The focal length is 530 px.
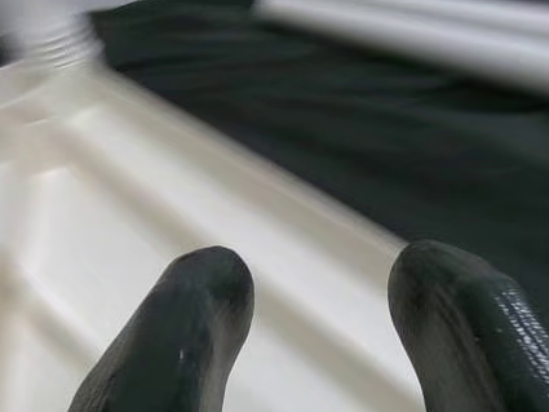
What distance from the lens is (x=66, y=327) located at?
24.0 centimetres

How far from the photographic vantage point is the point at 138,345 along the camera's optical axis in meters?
0.065

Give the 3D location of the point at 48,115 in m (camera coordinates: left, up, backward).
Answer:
(0.158, 0.063, -0.369)

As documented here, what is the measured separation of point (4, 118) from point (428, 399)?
0.343 m

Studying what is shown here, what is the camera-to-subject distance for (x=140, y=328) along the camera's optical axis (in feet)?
0.224

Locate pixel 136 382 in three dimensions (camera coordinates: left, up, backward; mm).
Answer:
(16, -21, -60)

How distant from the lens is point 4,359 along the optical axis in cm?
22.7

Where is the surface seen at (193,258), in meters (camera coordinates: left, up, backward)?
(0.014, -0.009, -0.091)

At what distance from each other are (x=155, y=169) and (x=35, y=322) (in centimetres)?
11.2

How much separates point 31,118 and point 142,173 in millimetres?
108

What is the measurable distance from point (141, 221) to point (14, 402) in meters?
0.110

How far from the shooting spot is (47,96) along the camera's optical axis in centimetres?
37.4

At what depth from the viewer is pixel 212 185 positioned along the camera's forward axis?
296 millimetres

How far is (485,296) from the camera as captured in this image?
0.223ft

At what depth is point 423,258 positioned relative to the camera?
0.280 feet

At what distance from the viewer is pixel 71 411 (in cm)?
6.2
